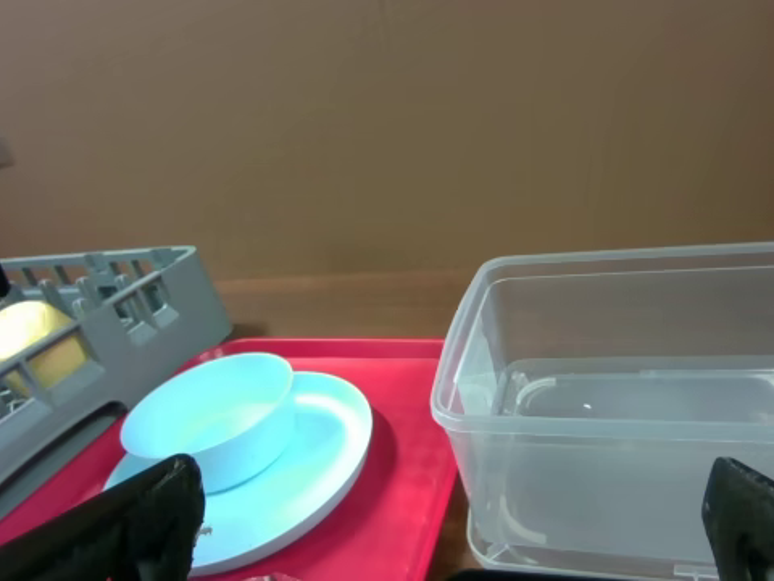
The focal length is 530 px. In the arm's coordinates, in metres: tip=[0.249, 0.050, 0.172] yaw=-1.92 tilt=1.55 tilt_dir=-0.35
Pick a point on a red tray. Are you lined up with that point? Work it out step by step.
Red tray: pixel (373, 539)
Spot straight below the gripper: below the image
Offset right in the image ~ -0.074 m
Offset up in the image ~ 0.138 m
Image right, in the arm's axes = (cos(yaw), sin(yaw)) = (cos(-1.92), sin(-1.92)) = (-0.342, -0.940)
Image up, in the arm's axes = (-sin(yaw), cos(yaw)) = (0.940, -0.342)
Move = offset right * image right + offset up * image up = -0.074 * (-0.342, -0.940) + 0.138 * (0.940, -0.342) = (0.155, 0.022) m
New position = tip + move = (0.249, 0.050) + (0.155, 0.022) = (0.404, 0.072) m
Length of the move = sqrt(0.155**2 + 0.022**2) = 0.157 m
Lined up (within 0.02 m)? 0.157 >= 0.02, so no
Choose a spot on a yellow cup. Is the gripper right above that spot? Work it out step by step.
Yellow cup: pixel (29, 320)
Spot straight below the gripper: below the image
Offset right in the image ~ -0.343 m
Offset up in the image ~ 0.278 m
Image right, in the arm's axes = (cos(yaw), sin(yaw)) = (cos(-1.92), sin(-1.92)) = (-0.342, -0.940)
Image up, in the arm's axes = (-sin(yaw), cos(yaw)) = (0.940, -0.342)
Move = offset right * image right + offset up * image up = -0.343 * (-0.342, -0.940) + 0.278 * (0.940, -0.342) = (0.379, 0.227) m
New position = tip + move = (0.249, 0.050) + (0.379, 0.227) = (0.628, 0.277) m
Length of the move = sqrt(0.379**2 + 0.227**2) = 0.442 m
Lined up (within 0.02 m)? 0.442 >= 0.02, so no
